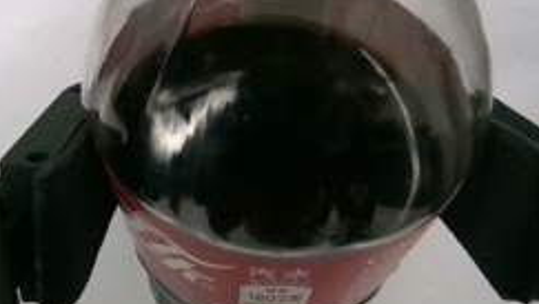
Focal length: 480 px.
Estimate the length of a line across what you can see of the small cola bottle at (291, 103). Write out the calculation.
Real span ~ 7.0 cm
Opposite edges: (85, 103), (489, 103)
Span in pixels = 489 - 85 = 404 px
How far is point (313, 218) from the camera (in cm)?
7.0
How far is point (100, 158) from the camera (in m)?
0.087
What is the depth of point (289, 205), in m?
0.069
